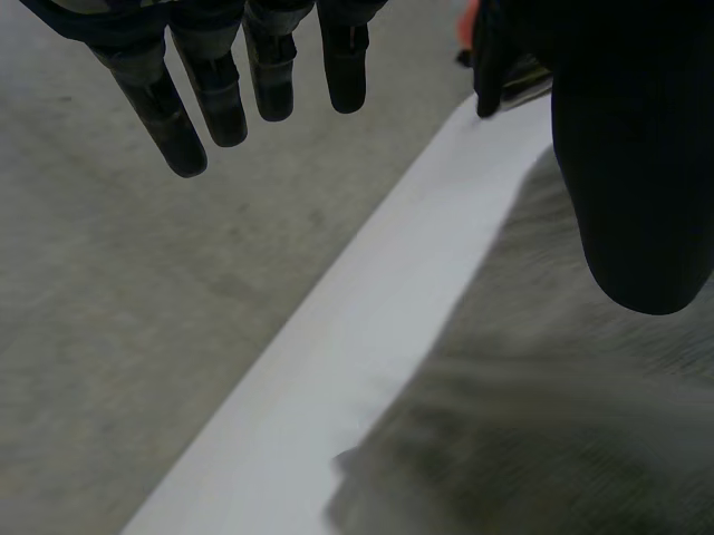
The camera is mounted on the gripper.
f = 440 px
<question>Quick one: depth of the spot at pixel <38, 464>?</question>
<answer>52.1 centimeters from the camera.</answer>
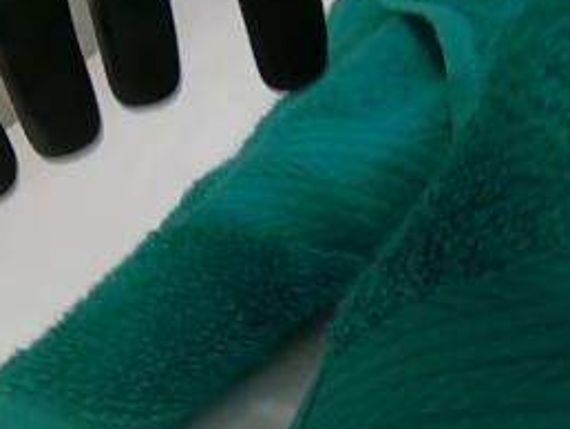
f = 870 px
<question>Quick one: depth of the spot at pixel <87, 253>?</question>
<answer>35.8 centimeters from the camera.</answer>
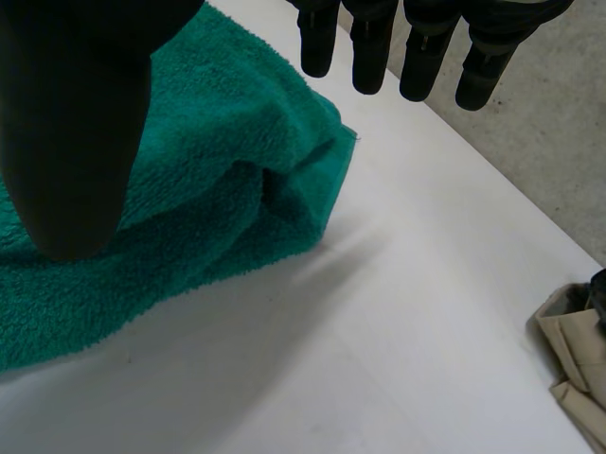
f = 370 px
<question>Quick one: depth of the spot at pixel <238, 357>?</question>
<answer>18.3 centimeters from the camera.</answer>
